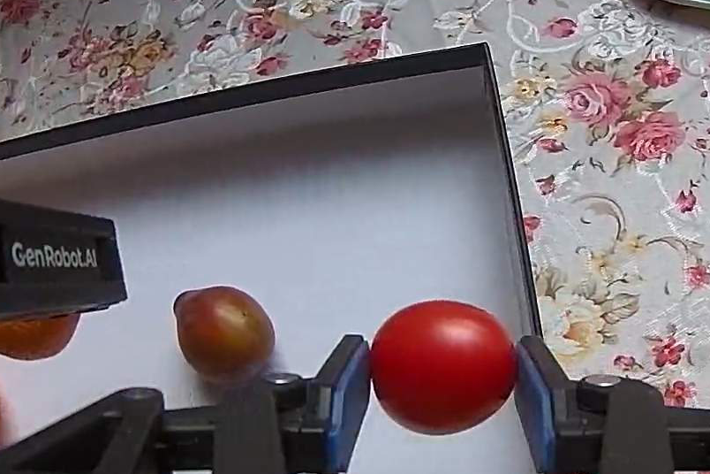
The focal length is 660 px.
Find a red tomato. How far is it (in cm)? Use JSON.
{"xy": [441, 367], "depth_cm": 12.0}
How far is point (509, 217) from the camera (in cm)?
23.9
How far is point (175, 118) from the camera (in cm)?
24.9
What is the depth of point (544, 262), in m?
0.246
